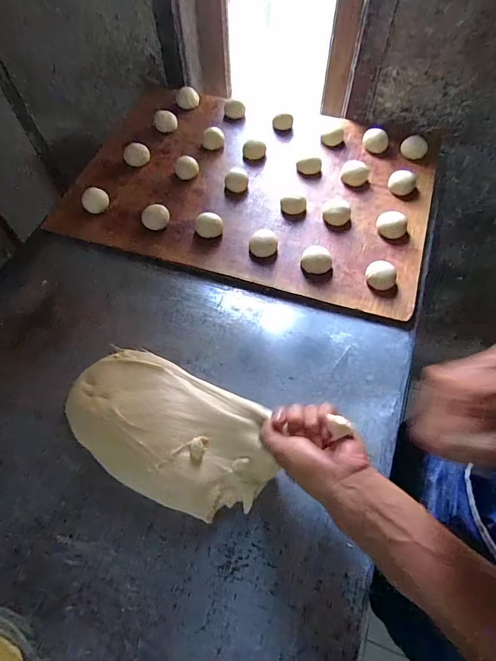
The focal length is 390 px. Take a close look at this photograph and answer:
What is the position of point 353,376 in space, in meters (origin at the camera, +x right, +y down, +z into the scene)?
(0.139, 0.061, 0.512)

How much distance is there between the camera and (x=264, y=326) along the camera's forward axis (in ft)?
1.81

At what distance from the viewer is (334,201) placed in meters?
0.65

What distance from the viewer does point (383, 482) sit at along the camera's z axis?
344mm

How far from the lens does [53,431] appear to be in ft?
1.63

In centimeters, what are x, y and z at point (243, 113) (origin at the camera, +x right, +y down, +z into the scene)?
(-1.0, -43.9, 78.4)

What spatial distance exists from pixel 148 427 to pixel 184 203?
40.2 cm

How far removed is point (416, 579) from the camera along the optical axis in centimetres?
31.1

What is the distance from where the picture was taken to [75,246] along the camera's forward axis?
631mm

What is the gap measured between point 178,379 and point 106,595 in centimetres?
23.7

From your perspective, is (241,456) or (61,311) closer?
(241,456)

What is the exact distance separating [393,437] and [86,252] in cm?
52.9

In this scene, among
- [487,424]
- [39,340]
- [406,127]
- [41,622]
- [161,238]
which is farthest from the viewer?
[406,127]

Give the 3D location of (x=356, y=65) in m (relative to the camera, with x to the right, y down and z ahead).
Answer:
(0.193, -0.469, 0.687)

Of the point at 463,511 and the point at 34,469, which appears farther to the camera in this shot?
the point at 34,469

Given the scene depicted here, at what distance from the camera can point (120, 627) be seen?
382mm

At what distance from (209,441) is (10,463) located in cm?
25.5

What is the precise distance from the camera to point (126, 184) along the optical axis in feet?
2.27

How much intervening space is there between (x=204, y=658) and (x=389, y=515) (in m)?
0.23

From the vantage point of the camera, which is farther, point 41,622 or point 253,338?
point 253,338

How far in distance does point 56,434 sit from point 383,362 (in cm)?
43.6

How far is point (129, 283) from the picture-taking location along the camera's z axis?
1.970ft

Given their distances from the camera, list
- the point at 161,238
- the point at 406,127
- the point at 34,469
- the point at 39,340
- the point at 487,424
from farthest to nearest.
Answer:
the point at 406,127 > the point at 161,238 > the point at 39,340 > the point at 34,469 > the point at 487,424
